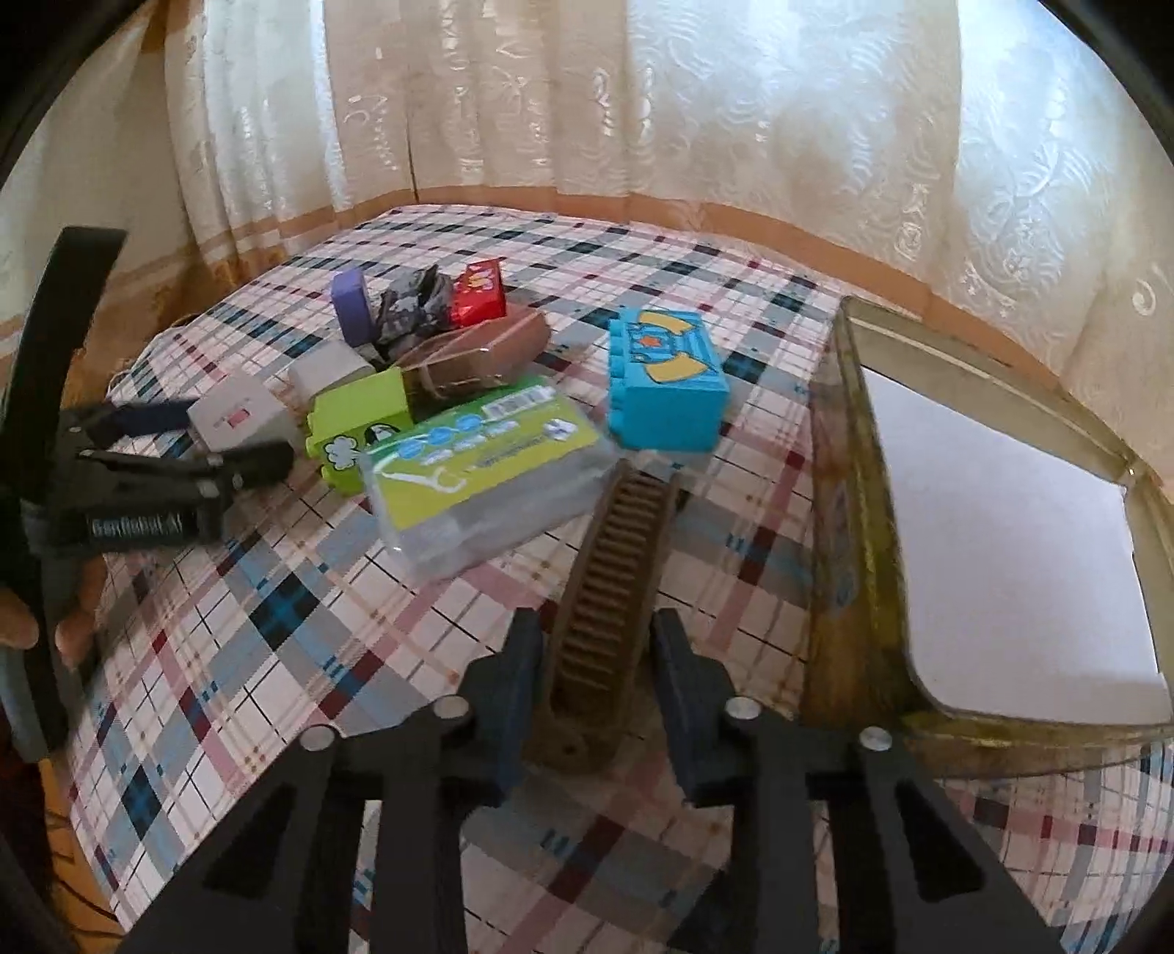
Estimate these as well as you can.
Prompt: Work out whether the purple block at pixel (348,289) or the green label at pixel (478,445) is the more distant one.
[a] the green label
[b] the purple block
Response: b

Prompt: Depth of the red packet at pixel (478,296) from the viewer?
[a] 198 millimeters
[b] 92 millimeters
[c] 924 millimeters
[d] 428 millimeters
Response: a

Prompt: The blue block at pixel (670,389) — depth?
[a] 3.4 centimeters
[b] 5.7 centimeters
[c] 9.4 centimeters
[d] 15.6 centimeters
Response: d

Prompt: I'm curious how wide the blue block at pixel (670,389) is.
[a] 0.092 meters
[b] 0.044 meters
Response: b

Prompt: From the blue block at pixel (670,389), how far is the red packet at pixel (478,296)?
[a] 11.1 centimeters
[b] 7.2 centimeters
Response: a

